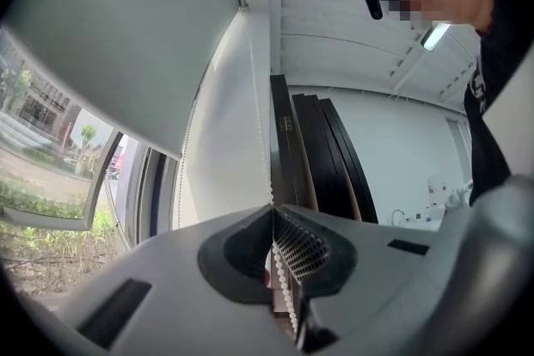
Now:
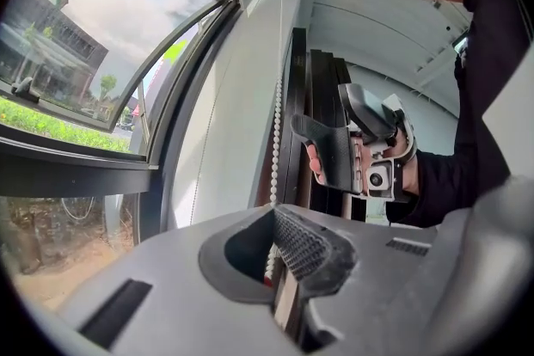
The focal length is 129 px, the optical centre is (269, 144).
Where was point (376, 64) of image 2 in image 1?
[351, 82]
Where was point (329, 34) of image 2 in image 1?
[301, 63]
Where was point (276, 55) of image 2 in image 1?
[259, 129]
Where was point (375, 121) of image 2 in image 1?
moved
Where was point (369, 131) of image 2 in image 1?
moved
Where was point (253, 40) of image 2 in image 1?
[226, 109]
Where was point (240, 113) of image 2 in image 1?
hidden
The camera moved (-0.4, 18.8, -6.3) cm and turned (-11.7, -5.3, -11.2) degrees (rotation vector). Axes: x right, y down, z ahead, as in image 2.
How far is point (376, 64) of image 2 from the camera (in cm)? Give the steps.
In image 1: (351, 82)
Lens distortion: too large to triangulate
Depth by eye ≈ 133.4 cm
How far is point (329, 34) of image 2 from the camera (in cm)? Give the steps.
In image 1: (301, 63)
Lens distortion: too large to triangulate
Depth by eye ≈ 124.1 cm
